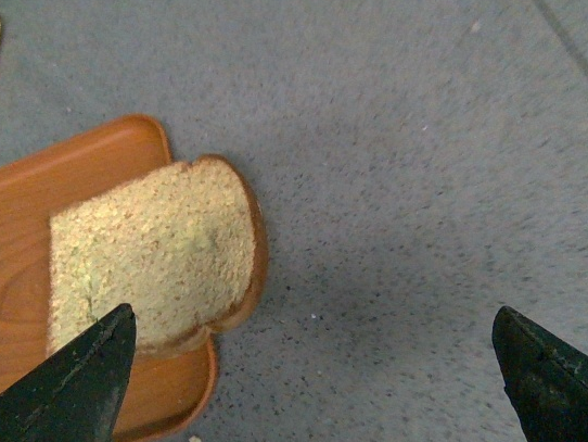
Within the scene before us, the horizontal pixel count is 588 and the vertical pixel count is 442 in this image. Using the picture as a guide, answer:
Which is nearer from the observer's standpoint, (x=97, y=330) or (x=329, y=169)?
(x=97, y=330)

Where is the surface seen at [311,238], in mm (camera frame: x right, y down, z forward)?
(11, 11, 264)

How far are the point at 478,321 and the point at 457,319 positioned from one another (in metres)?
0.011

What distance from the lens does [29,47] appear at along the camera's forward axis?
404 millimetres

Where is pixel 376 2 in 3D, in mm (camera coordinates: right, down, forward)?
(64, -170, 336)

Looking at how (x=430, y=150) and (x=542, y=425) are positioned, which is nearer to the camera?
(x=542, y=425)

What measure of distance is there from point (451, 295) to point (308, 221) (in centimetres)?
9.3

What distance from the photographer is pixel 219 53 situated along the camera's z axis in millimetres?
347

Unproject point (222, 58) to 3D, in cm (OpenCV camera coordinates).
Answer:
(-5.7, -13.1, 34.4)

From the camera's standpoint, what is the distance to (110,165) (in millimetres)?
317

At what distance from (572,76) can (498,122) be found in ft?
0.186

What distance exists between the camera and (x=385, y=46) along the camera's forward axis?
0.316 m

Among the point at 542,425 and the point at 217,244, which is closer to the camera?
the point at 542,425

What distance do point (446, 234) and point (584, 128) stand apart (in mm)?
106

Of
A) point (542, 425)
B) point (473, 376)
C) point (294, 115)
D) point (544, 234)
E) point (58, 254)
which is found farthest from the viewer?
point (294, 115)

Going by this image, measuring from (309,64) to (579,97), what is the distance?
17.7 cm

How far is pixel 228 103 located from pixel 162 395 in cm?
20.5

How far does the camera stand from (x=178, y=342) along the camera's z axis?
22.1 cm

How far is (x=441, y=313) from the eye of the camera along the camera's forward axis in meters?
0.232

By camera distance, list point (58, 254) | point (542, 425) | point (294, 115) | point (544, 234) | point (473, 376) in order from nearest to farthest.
1. point (542, 425)
2. point (473, 376)
3. point (544, 234)
4. point (58, 254)
5. point (294, 115)

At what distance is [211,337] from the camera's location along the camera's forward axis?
0.238m

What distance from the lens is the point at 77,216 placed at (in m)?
0.277

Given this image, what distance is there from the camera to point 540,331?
8.9cm
